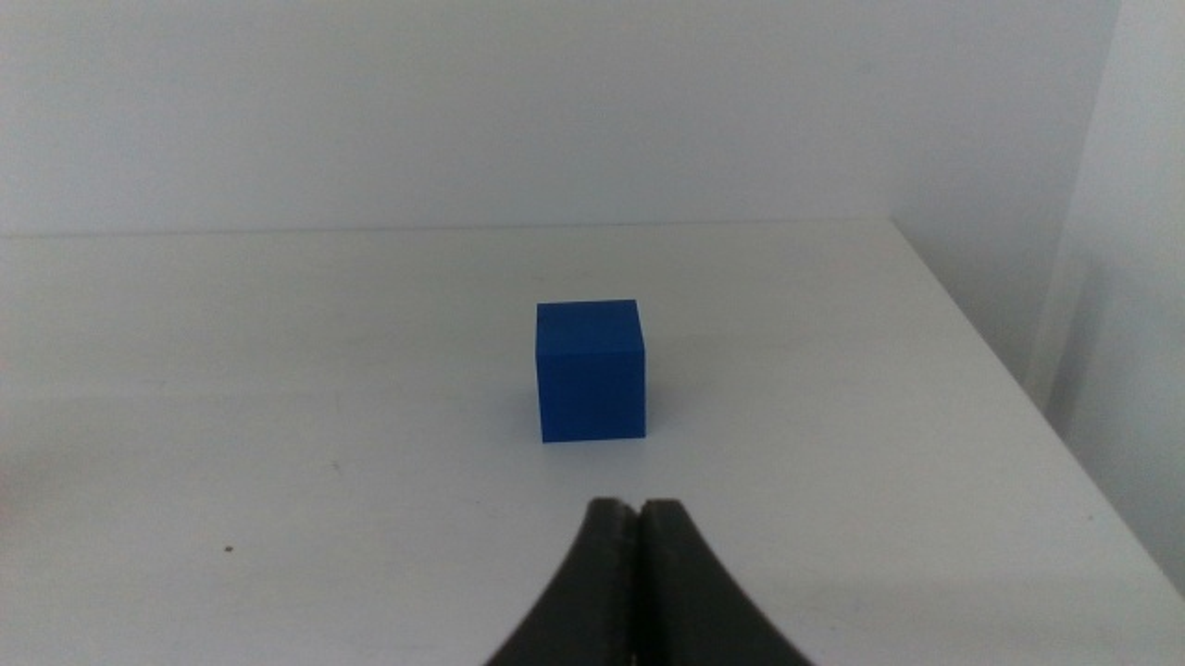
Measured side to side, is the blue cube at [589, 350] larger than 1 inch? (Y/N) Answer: Y
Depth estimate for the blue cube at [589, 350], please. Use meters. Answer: 0.379 meters
